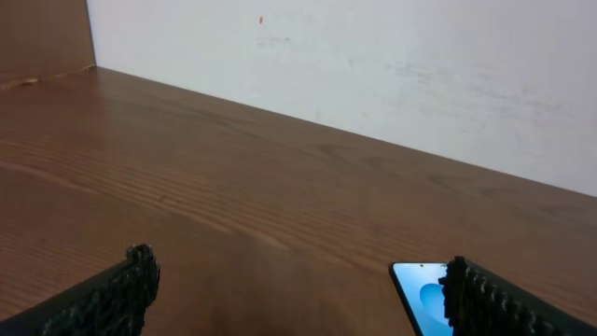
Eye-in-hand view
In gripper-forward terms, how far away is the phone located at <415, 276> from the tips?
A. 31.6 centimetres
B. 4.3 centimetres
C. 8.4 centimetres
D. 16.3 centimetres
D
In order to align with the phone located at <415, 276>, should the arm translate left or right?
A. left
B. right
B
